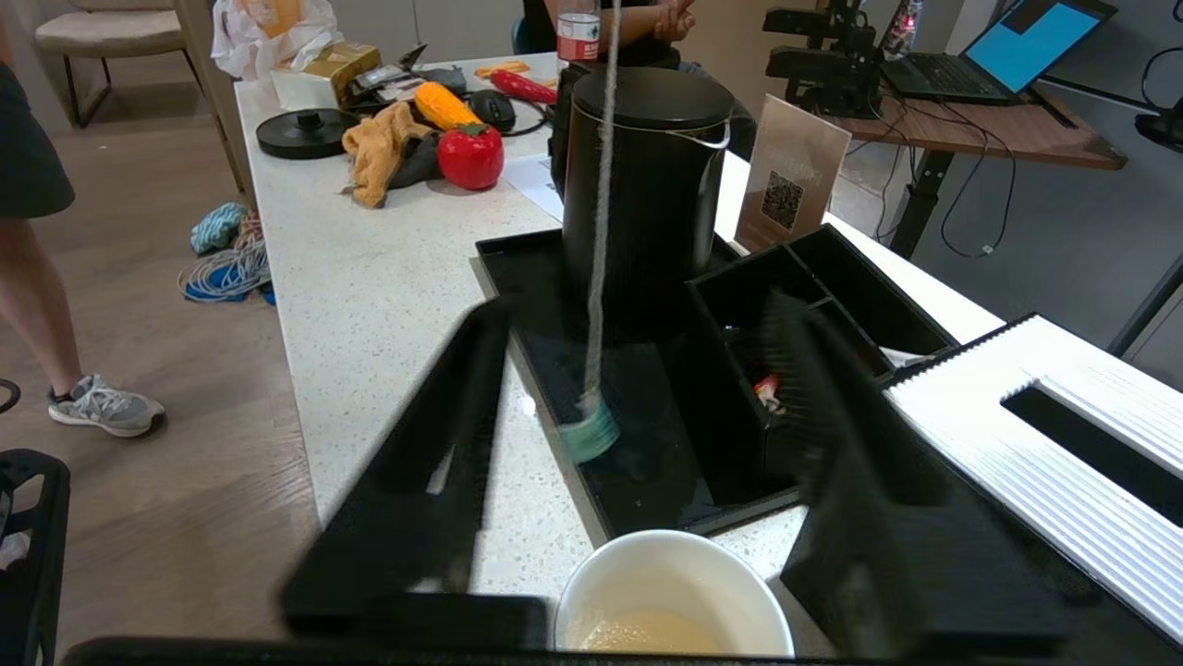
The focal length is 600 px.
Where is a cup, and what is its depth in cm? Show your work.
Location: (663, 595)
Edges: (564, 589), (772, 595)
Span in pixels = √((772 - 564)² + (595 - 589)²) = 208 px
Real span ≈ 8.2 cm
Depth = focal length · real span / span in pixels = 600 · 8.2 / 208 = 23.7 cm
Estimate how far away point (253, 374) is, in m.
1.682
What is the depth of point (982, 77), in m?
1.210
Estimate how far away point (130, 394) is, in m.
1.540
